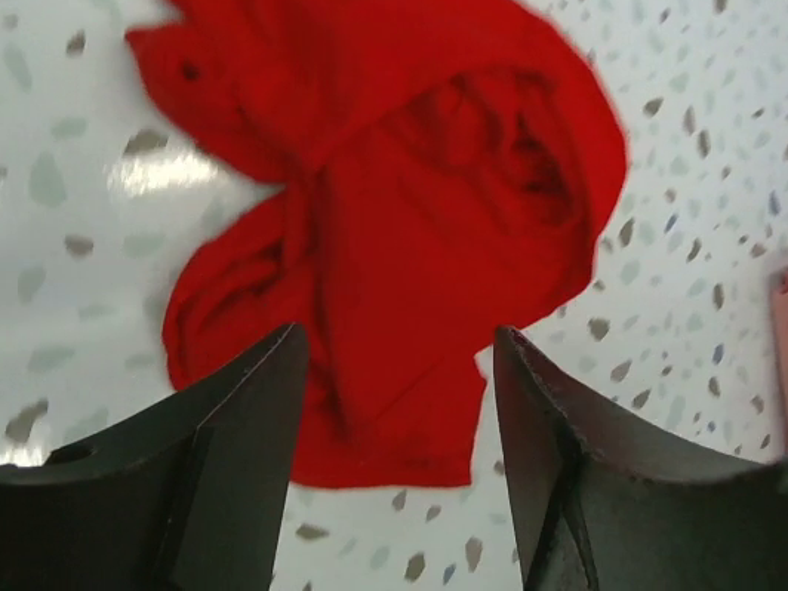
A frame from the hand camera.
Ignoring sideways offset, the red cloth located at (439, 135) is ahead of the fingertips along the gripper's pointing direction by 11.8 centimetres.
Centering the tool tip on the red cloth located at (439, 135) calls for a sideways translation of 1.3 centimetres right.
